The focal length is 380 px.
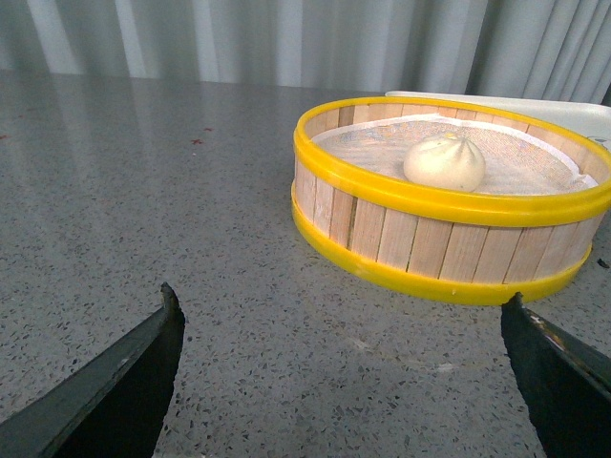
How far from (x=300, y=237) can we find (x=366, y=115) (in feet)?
0.519

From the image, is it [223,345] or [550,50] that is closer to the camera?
[223,345]

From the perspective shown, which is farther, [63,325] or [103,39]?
[103,39]

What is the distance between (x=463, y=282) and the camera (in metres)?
0.210

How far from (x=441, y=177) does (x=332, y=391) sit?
0.168 meters

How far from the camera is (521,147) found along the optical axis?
1.098ft

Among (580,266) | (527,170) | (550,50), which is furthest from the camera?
(550,50)

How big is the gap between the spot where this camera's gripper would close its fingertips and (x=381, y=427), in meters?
0.078

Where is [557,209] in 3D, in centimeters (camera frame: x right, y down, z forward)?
(12.6, -1.3, 18.9)

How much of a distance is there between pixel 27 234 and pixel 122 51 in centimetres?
58.5

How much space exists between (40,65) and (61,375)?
2.701 feet

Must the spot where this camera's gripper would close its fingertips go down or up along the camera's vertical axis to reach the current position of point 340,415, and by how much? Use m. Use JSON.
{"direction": "down", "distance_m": 0.053}

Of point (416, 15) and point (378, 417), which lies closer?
point (378, 417)

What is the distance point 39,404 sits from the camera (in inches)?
2.51

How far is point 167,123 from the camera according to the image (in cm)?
49.1

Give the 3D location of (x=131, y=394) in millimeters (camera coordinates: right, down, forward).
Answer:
(-34, 31, 74)

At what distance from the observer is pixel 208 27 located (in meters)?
0.669

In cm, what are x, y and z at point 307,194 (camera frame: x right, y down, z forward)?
(0.2, -2.6, 24.8)

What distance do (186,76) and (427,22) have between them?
46.1 cm

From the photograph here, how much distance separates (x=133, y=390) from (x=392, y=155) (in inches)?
11.92

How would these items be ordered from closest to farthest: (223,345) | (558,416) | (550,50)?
(558,416), (223,345), (550,50)

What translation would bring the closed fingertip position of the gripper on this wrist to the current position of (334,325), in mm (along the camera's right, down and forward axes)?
(7, 26, 97)

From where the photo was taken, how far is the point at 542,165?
316mm

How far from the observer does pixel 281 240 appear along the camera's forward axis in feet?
0.873

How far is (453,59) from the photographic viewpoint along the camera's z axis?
67.5 centimetres

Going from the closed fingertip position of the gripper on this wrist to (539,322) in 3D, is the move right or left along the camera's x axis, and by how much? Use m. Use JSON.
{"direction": "right", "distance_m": 0.045}

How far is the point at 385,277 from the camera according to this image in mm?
222
